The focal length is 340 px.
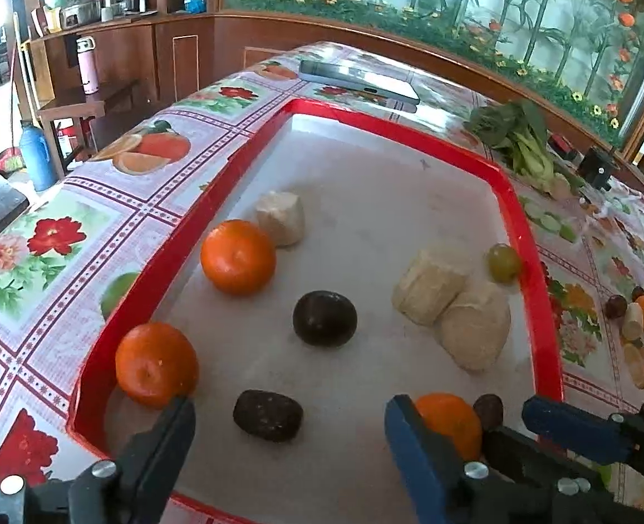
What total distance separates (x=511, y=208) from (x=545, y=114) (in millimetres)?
1189

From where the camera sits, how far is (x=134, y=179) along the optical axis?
20.5cm

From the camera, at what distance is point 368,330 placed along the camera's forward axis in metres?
0.165

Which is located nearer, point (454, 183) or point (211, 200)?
point (211, 200)

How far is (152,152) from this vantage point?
0.751ft

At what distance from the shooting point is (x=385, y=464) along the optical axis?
12.1cm

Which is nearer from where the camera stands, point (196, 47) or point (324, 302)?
point (324, 302)

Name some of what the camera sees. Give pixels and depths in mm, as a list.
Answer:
- dark plum (325, 318): 141 mm
- grape (504, 262): 203 mm
- red tray (538, 284): 183 mm

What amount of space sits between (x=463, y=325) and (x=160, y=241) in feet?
0.550

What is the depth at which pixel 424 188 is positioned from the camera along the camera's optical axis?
26.7 cm

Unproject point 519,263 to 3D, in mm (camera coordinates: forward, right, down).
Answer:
(203, 133, -3)

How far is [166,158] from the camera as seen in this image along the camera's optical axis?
8.98 inches

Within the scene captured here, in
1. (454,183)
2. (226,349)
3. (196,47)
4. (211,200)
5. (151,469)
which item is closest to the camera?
(151,469)

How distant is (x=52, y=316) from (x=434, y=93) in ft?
1.845

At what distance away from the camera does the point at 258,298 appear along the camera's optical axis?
164 millimetres

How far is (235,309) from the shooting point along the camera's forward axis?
158 mm

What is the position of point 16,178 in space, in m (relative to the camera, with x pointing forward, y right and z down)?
(1.276, -1.634, -0.543)

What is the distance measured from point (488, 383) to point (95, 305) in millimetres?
208
